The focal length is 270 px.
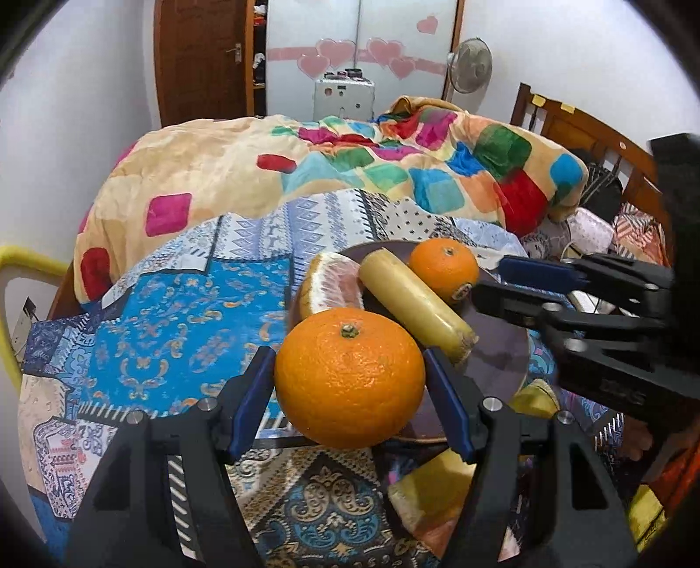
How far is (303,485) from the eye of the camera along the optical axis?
12.7 cm

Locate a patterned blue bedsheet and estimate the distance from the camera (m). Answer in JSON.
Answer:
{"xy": [184, 315], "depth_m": 0.204}

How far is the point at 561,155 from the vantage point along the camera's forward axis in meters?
0.433

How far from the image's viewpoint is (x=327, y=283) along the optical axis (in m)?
0.202

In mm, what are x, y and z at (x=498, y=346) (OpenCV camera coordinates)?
(121, 53, 194)

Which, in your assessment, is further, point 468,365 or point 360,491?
point 468,365

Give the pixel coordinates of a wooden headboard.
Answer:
[582,131]

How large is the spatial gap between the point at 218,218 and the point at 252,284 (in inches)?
5.59

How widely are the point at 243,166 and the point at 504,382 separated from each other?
51.5cm

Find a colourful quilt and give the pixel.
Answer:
(350,175)

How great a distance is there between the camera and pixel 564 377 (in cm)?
7.0

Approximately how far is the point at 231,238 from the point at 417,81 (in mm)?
2046

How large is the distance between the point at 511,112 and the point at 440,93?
2.331ft

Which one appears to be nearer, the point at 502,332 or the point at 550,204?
the point at 502,332

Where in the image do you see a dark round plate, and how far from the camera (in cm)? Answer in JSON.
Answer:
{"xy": [499, 354], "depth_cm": 18.7}

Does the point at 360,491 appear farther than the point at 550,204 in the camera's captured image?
No

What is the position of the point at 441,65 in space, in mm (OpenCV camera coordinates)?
(715, -1708, 1512)

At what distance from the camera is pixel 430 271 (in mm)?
206

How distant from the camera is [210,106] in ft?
5.792

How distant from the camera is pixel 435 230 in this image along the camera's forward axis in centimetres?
37.2

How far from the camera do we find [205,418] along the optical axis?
6.3 centimetres
